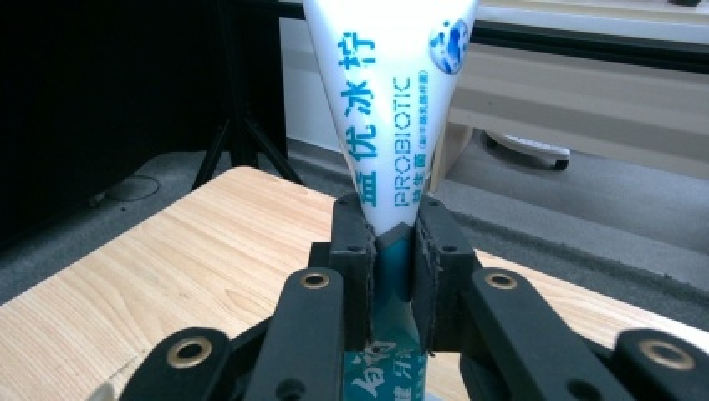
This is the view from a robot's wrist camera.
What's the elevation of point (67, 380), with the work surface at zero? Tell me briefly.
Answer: Its height is 0.0 in.
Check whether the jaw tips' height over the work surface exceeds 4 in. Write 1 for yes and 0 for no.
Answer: 1
